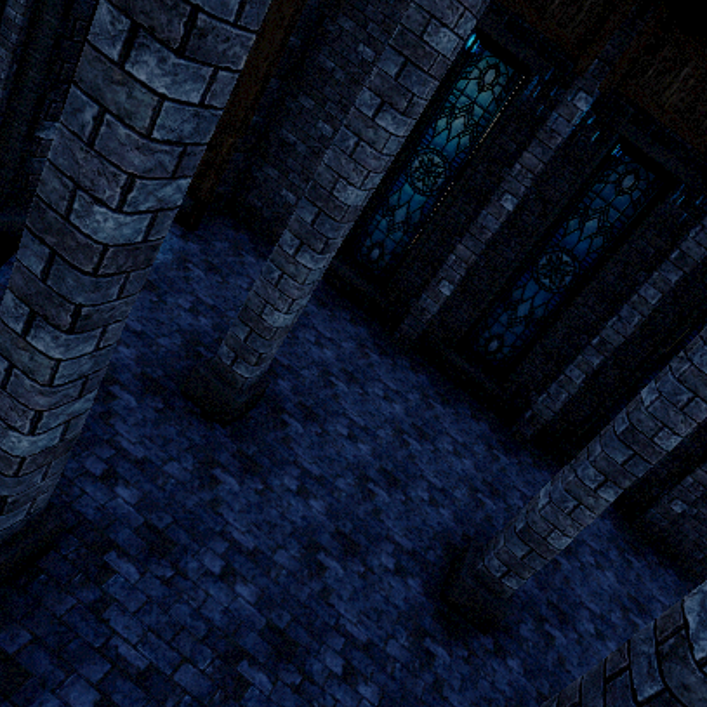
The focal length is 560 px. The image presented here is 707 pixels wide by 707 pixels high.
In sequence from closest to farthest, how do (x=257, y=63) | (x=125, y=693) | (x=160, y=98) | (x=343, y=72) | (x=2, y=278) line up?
(x=160, y=98) → (x=125, y=693) → (x=2, y=278) → (x=257, y=63) → (x=343, y=72)

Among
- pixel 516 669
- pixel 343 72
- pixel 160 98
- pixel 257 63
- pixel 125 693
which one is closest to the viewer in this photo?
pixel 160 98

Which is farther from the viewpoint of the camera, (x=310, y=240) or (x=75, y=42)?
(x=75, y=42)

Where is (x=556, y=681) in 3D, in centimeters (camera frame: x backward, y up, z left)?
(-653, -398, -248)

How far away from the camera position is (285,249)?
6.03 m

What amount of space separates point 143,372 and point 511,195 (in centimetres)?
647

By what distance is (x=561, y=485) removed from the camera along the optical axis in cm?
571

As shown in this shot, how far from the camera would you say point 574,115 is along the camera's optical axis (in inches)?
339

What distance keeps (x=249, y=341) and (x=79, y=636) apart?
3.17 metres

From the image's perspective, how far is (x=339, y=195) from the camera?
560 cm

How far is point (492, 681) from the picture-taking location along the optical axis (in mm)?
6095

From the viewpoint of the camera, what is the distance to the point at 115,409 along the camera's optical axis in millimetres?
6481

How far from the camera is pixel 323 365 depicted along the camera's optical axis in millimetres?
9248

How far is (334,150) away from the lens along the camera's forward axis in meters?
5.49

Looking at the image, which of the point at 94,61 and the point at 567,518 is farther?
the point at 567,518

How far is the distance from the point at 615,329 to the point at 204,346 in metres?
6.82

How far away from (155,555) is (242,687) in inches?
55.2

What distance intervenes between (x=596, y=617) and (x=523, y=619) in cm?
159

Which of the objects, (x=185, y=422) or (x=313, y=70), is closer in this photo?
(x=185, y=422)

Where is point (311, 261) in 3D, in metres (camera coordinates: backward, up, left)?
(-5.96, 0.98, 0.41)

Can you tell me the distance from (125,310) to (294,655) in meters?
3.61

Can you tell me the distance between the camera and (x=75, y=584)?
4894mm

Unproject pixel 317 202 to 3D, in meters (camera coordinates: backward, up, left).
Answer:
(-5.72, 1.54, 0.34)
